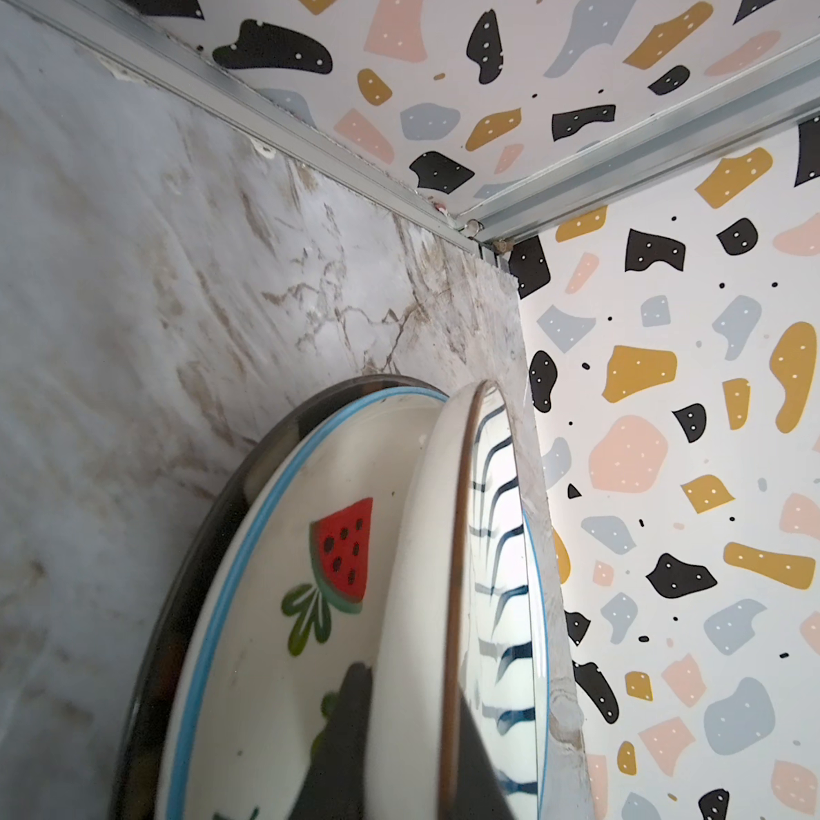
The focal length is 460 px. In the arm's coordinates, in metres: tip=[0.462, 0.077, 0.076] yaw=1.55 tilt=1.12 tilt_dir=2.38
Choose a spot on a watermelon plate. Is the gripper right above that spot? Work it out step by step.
Watermelon plate: pixel (314, 601)
Going straight down, the gripper lands at: (202, 660)
Offset right in the picture ≈ 0.017 m
Offset up in the picture ≈ 0.014 m
Picture right, in the arm's axes = (cos(yaw), sin(yaw)) = (cos(1.55), sin(1.55)) = (0.021, 1.000)
Picture up, in the arm's axes = (-sin(yaw), cos(yaw)) = (-1.000, 0.021)
Move = offset right * picture right + offset up * picture up = 0.017 * (0.021, 1.000) + 0.014 * (-1.000, 0.021) = (-0.014, 0.017) m
Target = tip + move = (0.462, 0.077) + (-0.014, 0.017) = (0.448, 0.094) m
Distance to move = sqrt((-0.014)^2 + 0.017^2) = 0.022 m
Lined up (within 0.02 m)? 0.022 >= 0.02, so no
